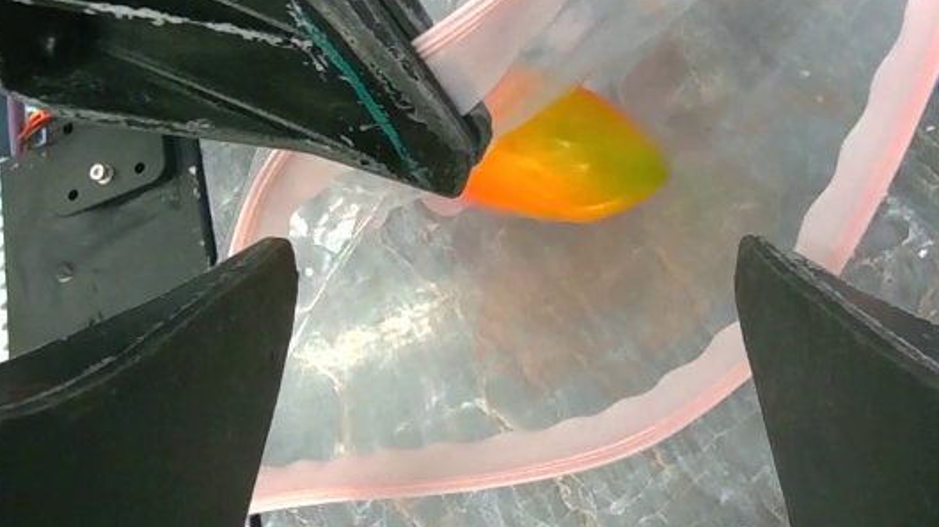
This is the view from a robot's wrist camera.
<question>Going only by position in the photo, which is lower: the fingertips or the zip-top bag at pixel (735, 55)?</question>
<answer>The fingertips</answer>
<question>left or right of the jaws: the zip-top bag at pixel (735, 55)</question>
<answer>right</answer>
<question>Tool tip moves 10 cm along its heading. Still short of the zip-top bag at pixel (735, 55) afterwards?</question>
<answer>Yes</answer>
